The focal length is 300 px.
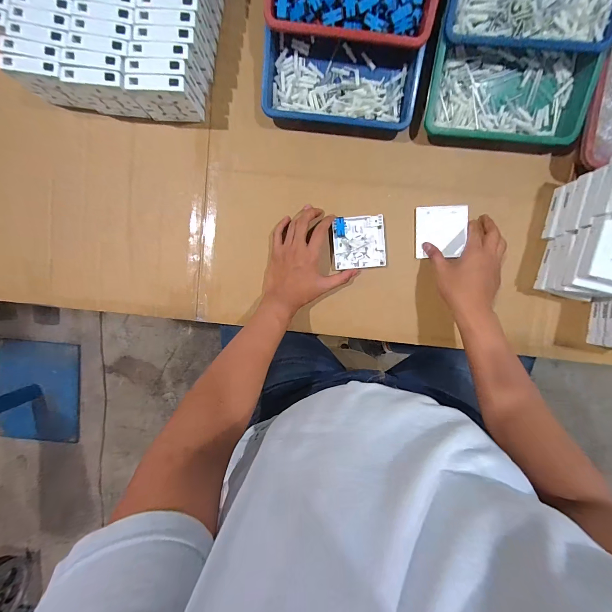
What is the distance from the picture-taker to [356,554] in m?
0.180

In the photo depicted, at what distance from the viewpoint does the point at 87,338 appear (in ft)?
4.360

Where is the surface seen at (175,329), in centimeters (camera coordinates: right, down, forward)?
(-56.0, 9.8, 127.1)

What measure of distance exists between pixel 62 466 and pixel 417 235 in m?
1.818

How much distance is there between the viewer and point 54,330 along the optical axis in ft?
4.322

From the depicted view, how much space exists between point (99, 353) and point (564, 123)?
1.659 m

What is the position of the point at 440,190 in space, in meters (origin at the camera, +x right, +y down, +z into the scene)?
(0.236, -0.203, 0.521)

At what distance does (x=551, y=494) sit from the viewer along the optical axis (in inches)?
13.48

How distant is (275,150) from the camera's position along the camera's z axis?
20.29 inches

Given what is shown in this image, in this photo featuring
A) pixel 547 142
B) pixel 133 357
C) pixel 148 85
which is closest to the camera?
pixel 148 85

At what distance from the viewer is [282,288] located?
0.480 meters

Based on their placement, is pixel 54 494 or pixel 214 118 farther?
pixel 54 494

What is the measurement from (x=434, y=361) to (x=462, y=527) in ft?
1.253

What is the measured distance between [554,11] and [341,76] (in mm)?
299

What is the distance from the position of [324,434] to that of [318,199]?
392mm

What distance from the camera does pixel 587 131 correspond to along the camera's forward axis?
0.447m

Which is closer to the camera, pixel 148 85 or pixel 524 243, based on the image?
pixel 148 85

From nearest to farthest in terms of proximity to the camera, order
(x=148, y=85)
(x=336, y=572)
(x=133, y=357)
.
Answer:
(x=336, y=572), (x=148, y=85), (x=133, y=357)

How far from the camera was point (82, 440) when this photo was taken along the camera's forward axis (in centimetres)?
134.3

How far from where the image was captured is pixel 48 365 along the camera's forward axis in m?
1.342

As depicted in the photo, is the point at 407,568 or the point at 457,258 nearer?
the point at 407,568

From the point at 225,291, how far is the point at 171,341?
2.850ft

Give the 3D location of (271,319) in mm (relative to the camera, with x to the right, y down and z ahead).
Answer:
(-51, 20, 442)
